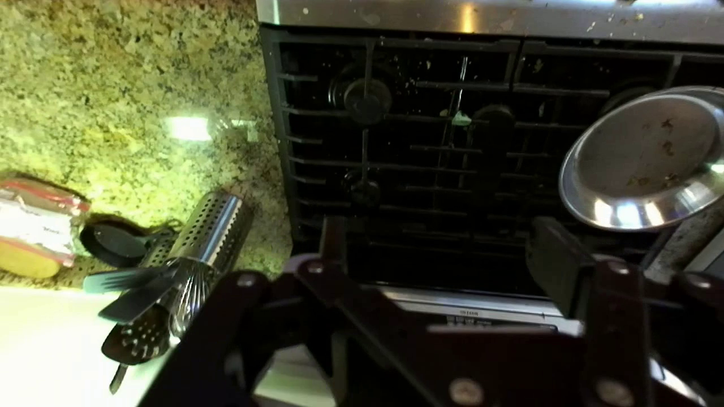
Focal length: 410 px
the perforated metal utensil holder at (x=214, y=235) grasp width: 11.3cm.
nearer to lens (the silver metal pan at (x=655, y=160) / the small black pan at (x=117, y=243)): The silver metal pan.
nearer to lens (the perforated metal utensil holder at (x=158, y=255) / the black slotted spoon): The black slotted spoon.
